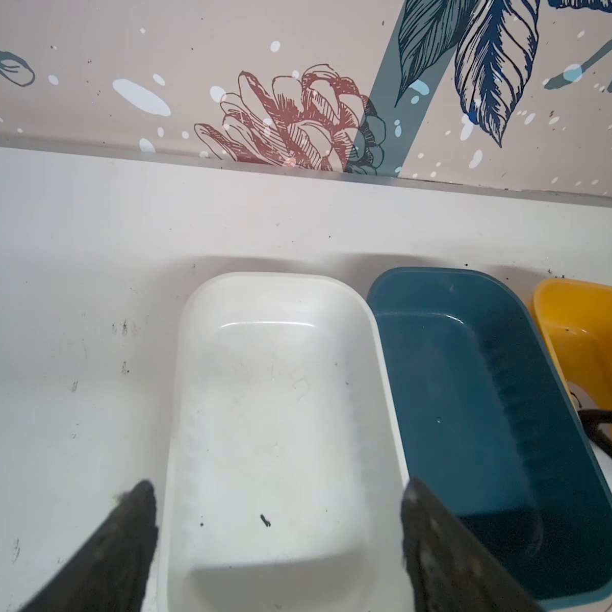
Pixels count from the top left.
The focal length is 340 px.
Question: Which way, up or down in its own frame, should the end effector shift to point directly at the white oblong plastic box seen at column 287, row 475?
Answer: down

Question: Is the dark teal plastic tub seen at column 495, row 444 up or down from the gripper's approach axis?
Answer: down

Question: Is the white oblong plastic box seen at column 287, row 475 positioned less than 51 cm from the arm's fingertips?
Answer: Yes.

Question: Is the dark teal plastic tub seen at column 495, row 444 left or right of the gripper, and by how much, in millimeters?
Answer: 209 to the right

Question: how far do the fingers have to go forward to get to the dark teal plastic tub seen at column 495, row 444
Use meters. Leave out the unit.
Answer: 0.172

